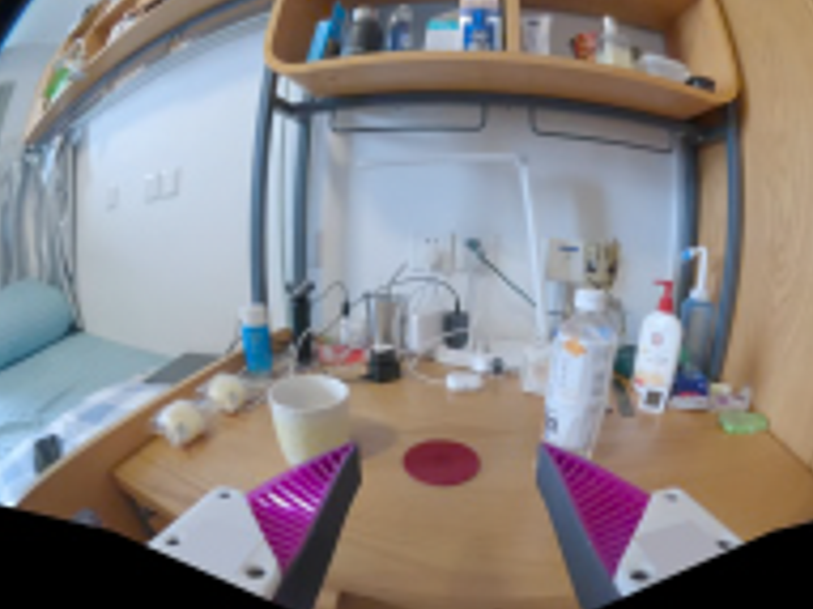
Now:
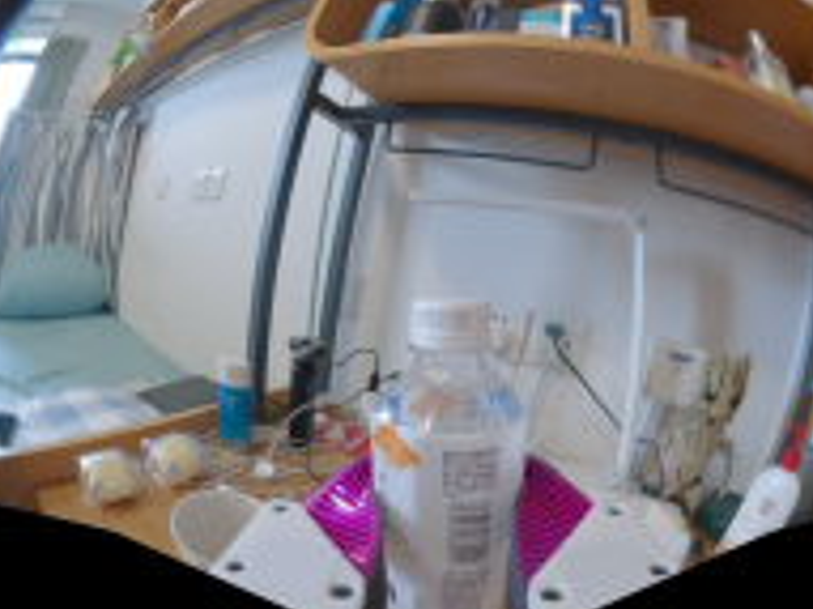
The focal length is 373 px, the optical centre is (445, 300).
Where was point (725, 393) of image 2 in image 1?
[602, 265]
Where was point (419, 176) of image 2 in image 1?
[354, 147]
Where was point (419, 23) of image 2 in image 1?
[352, 40]
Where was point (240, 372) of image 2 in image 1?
[257, 315]
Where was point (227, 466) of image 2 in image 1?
[265, 386]
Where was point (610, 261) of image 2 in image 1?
[506, 189]
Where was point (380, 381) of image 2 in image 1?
[350, 307]
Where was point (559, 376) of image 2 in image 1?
[483, 276]
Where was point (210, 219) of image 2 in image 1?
[169, 214]
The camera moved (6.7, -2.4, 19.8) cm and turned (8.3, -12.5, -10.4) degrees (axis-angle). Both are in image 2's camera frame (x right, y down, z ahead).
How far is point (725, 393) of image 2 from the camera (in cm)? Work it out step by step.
Match in image 1: (602, 265)
Lens distortion: too large to triangulate
Estimated depth ≈ 31.9 cm
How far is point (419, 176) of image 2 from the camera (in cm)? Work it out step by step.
Match in image 1: (354, 147)
Lens distortion: too large to triangulate
Estimated depth ≈ 60.5 cm
